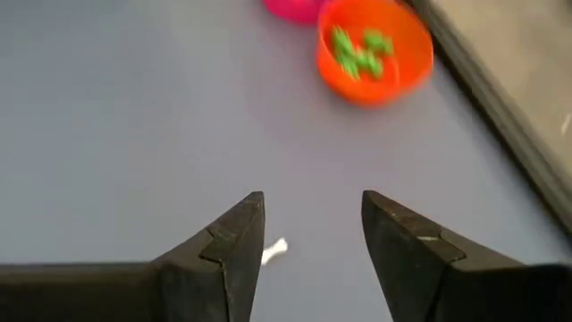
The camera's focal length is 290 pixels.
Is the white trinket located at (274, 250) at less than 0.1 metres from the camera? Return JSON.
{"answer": false}

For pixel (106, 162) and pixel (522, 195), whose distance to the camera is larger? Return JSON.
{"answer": "pixel (522, 195)"}

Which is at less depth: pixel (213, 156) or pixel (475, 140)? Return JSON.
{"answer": "pixel (213, 156)"}

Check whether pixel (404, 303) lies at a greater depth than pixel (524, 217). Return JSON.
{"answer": false}

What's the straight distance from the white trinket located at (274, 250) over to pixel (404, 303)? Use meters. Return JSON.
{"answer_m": 0.171}

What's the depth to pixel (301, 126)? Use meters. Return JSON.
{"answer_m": 0.284}

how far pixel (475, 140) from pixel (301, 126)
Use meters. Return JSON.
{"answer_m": 0.196}

